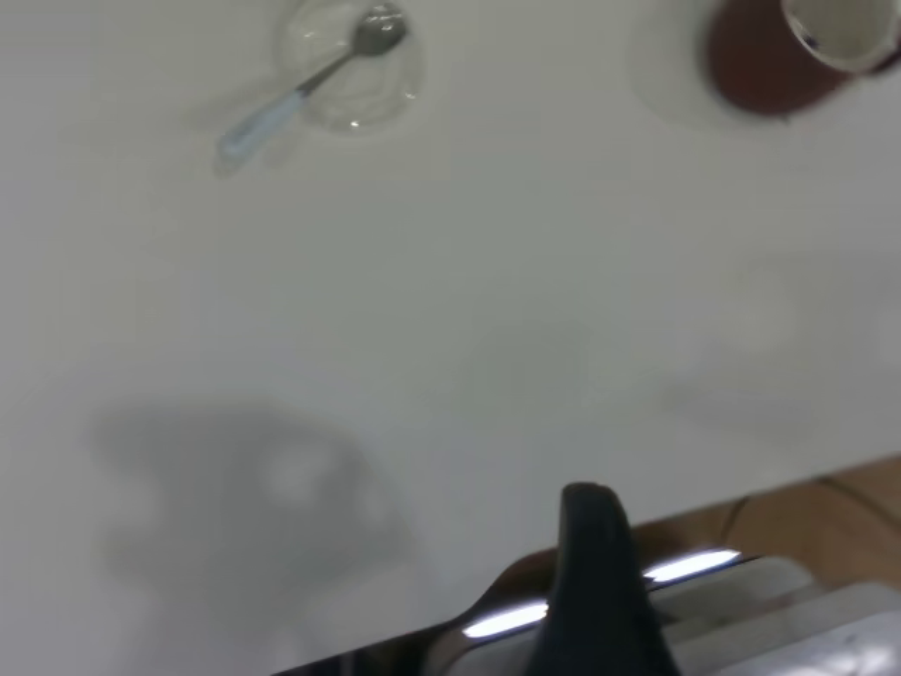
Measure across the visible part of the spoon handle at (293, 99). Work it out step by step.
Real size ≈ 10.0 cm
Endpoints: (221, 158), (352, 53)
Size in pixels = sqrt((352 - 221)^2 + (158 - 53)^2) = 168 px
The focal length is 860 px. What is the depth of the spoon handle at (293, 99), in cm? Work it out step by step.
Distance from the camera = focal length * real size / size in pixels = 860 * 10.0 / 168 = 51.2 cm
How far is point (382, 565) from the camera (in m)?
0.506
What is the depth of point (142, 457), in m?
0.481
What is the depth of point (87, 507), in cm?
47.3
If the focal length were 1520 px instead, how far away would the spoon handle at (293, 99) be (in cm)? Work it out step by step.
Distance from the camera = focal length * real size / size in pixels = 1520 * 10.0 / 168 = 90.5 cm
